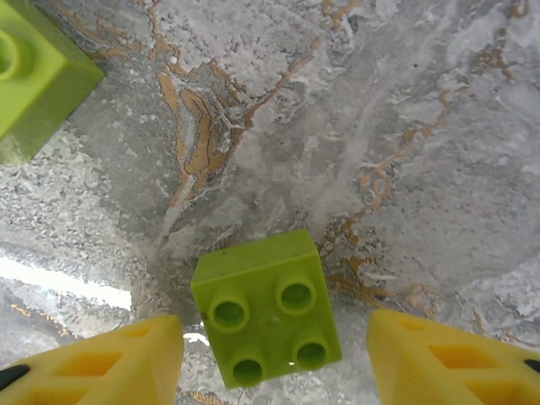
### How far from the camera would you say the spot at [26, 64] is (metres)?
0.064 m

### For the log: distance between the spot at [144, 292] and the spot at [57, 267] (metres)?
0.025 m

### How far from the camera would you say the spot at [78, 126] is (metres)?
0.085 m

### Estimate how far from the lens the spot at [421, 83] is. I need it in metres.
0.089 m

### Between the spot at [97, 263] and the spot at [78, 126], how far is it (metres)?
0.039 m

### What is the direct line distance between the spot at [202, 84] and the spot at [26, 64] (metres)?
0.037 m

### Estimate the camera's range to the spot at [97, 263]. I need it in metres.
0.094 m

### what depth is the spot at [144, 292] at
I need it in metres.
0.097 m

